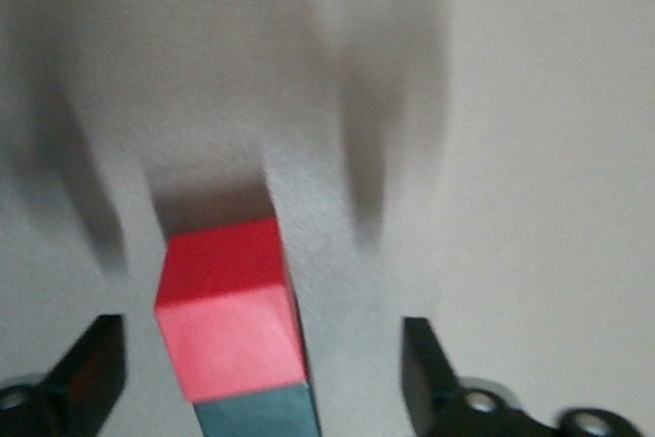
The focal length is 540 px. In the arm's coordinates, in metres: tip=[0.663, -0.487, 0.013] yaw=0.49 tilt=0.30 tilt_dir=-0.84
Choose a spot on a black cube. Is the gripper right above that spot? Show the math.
Black cube: at (259, 432)
Going straight down, the gripper lands at: (263, 357)
Error right in the picture ≈ -0.002 m
Error up in the picture ≈ -0.007 m
Picture right, in the arm's axes = (cos(yaw), sin(yaw)) = (cos(0.49), sin(0.49)) = (0.882, 0.471)
Picture up, in the arm's axes = (-sin(yaw), cos(yaw)) = (-0.471, 0.882)
Move = error right · picture right + error up · picture up = -0.002 · (0.882, 0.471) + (-0.007) · (-0.471, 0.882) = (0.002, -0.007) m
Target = tip + move = (0.663, -0.487) + (0.002, -0.007) = (0.665, -0.494) m
Length of the move = √(0.002² + (-0.007)²) = 0.007 m
Lined up (within 0.02 m)? 0.007 < 0.02, so yes
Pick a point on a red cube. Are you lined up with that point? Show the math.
Red cube: at (225, 301)
Going straight down, the gripper lands at: (263, 357)
Error right in the picture ≈ -0.008 m
Error up in the picture ≈ 0.036 m
Picture right, in the arm's axes = (cos(yaw), sin(yaw)) = (cos(0.49), sin(0.49)) = (0.882, 0.471)
Picture up, in the arm's axes = (-sin(yaw), cos(yaw)) = (-0.471, 0.882)
Move = error right · picture right + error up · picture up = -0.008 · (0.882, 0.471) + 0.036 · (-0.471, 0.882) = (-0.024, 0.028) m
Target = tip + move = (0.663, -0.487) + (-0.024, 0.028) = (0.639, -0.459) m
Length of the move = √((-0.024)² + 0.028²) = 0.037 m
Lined up (within 0.02 m)? 0.037 ≥ 0.02, so no
